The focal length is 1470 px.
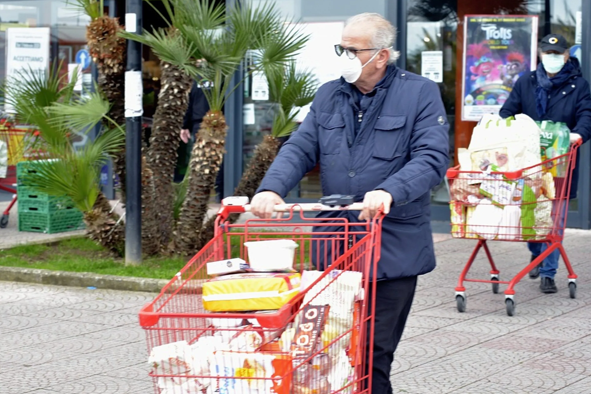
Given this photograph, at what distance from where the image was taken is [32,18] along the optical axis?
21913 mm

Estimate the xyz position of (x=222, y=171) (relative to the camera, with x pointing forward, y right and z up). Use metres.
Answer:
(19.67, -0.98, 0.34)

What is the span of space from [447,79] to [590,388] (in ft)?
32.4

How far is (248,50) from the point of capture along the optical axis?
12.8m

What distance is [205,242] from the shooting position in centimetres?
1376

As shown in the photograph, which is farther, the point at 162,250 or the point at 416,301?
the point at 162,250

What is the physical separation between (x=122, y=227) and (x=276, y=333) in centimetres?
931

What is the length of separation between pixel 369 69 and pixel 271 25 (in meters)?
6.93

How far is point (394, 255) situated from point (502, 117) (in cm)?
674

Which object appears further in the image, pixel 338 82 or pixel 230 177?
pixel 230 177

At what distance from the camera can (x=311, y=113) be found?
6.14 meters

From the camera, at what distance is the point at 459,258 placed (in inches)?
571

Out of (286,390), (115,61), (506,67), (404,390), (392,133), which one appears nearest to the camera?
(286,390)

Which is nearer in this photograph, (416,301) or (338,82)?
(338,82)

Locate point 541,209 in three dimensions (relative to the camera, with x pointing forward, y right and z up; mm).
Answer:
(10770, 1805, -91)

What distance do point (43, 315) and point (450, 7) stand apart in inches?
310

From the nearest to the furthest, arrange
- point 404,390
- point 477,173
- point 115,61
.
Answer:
point 404,390, point 477,173, point 115,61

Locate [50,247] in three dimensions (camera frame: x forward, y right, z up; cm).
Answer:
(1542, -258, -53)

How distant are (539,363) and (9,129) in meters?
10.5

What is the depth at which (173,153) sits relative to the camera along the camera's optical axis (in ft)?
45.1

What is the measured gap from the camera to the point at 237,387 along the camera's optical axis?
14.9ft

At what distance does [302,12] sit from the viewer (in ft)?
60.3

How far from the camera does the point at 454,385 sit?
26.3 feet
